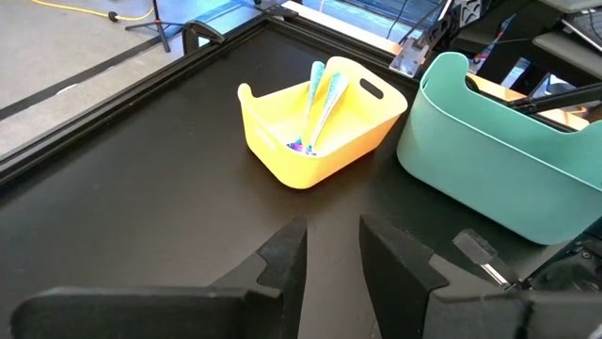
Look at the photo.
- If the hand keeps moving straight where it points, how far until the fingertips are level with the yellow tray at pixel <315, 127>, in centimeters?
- About 33 centimeters.
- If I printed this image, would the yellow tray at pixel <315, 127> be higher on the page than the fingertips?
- Yes.
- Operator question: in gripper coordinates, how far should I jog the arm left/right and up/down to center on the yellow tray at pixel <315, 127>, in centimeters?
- Right by 1 centimeter, down by 3 centimeters.
